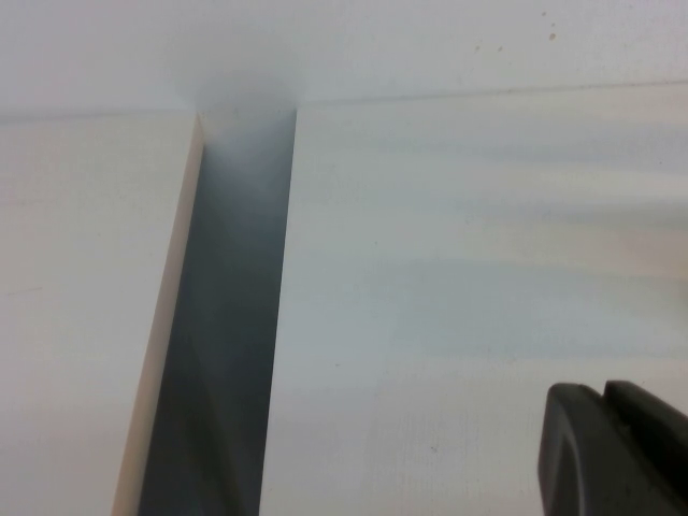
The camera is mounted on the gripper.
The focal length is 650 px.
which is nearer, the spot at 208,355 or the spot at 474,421 spot at 474,421
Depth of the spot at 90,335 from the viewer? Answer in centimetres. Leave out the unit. 39.1
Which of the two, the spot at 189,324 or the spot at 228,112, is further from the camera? spot at 189,324
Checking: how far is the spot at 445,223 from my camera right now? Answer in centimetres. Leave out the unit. 45.2
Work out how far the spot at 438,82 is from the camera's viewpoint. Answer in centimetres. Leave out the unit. 59.0
